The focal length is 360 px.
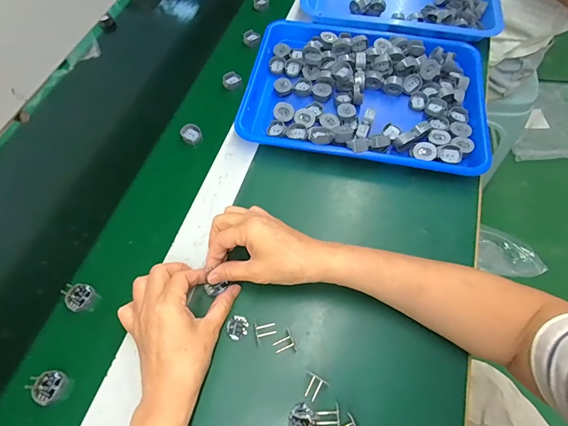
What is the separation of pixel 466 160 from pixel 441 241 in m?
0.12

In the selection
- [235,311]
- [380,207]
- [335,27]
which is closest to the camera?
[235,311]

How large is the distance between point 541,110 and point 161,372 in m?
1.60

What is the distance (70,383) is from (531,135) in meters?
1.59

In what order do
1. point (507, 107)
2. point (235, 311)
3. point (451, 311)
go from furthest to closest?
point (507, 107)
point (235, 311)
point (451, 311)

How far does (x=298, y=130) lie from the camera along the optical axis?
1.551 feet

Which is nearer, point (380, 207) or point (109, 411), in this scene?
point (109, 411)

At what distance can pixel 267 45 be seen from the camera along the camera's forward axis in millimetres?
544

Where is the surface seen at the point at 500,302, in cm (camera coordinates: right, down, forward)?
(19.8, 8.1, 33.0)

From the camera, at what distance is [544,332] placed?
1.014ft

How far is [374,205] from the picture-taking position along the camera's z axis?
0.46 m

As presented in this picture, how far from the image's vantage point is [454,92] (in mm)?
497

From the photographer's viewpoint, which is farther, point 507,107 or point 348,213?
point 507,107

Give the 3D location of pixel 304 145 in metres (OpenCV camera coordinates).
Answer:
(0.026, -0.089, 0.462)

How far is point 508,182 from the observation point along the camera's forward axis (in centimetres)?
128.3

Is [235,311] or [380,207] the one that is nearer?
[235,311]

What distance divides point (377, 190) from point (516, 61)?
0.60 meters

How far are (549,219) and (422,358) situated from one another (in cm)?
118.4

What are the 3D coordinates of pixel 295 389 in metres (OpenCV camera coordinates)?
(0.011, 0.173, 0.362)

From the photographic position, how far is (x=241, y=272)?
366 millimetres

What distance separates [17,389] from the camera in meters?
0.36

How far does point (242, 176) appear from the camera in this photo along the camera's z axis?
1.532ft

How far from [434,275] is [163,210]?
363mm
